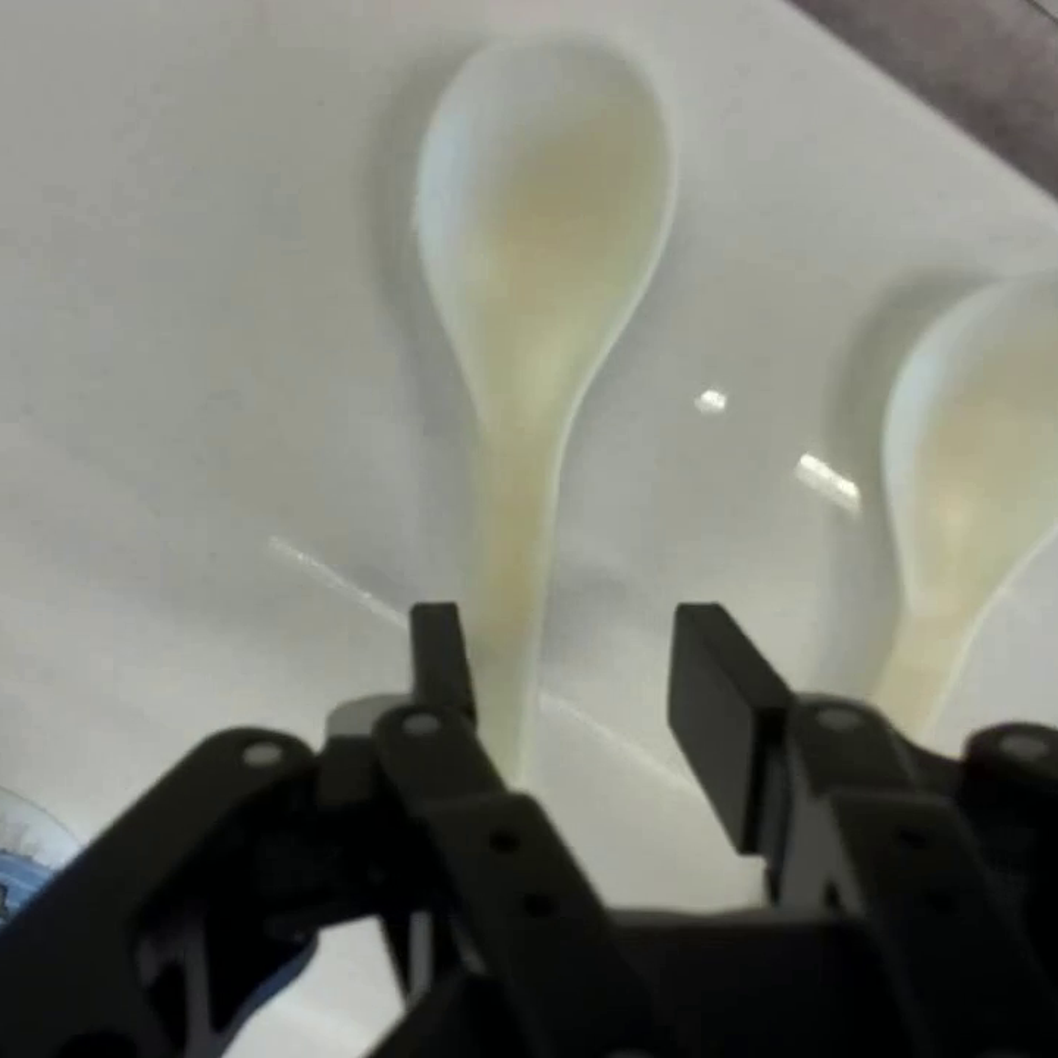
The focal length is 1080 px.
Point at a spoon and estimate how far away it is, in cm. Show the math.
Pixel: (1021, 384)
Endpoints: (887, 416), (1051, 537)
Span in the image = √((1051 − 887)² + (537 − 416)²) = 204 px
True span ≈ 3.4 cm
Distance = focal length × true span ÷ span in the image = 1080 × 3.4 ÷ 204 = 18.0 cm
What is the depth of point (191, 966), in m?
0.098
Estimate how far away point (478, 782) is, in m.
0.113
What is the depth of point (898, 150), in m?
0.152
